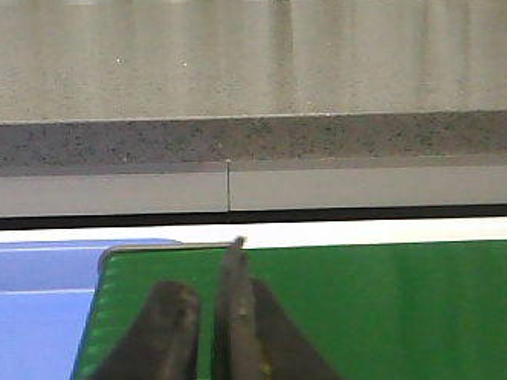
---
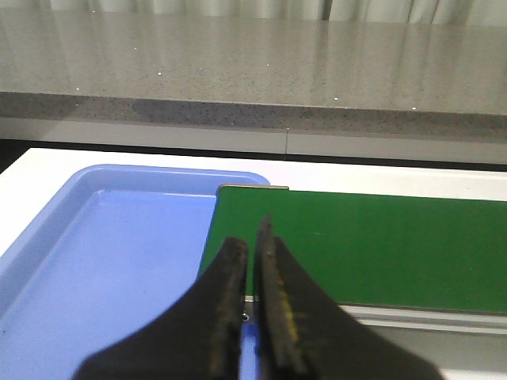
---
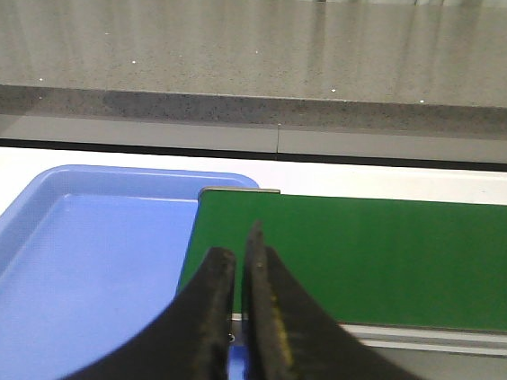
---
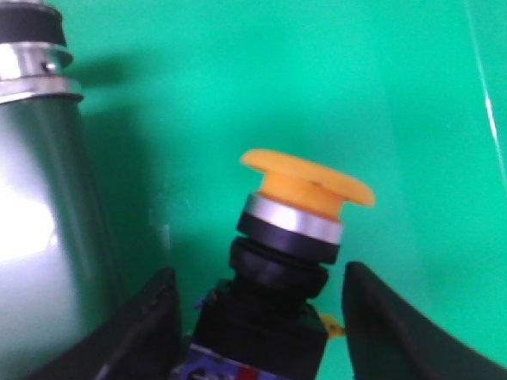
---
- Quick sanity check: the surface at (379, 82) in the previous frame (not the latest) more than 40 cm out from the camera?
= Yes.
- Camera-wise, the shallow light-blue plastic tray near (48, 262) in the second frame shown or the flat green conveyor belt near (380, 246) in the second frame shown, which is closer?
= flat green conveyor belt
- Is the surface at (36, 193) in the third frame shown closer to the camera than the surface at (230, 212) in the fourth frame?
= No.
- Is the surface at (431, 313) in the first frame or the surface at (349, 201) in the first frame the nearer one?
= surface at (431, 313) in the first frame
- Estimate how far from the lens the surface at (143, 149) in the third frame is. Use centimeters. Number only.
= 63.0
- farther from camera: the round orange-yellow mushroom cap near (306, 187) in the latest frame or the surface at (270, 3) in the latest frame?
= surface at (270, 3) in the latest frame
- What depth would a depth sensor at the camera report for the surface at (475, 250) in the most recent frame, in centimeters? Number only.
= 21.9
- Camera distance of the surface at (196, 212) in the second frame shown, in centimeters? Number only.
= 50.0
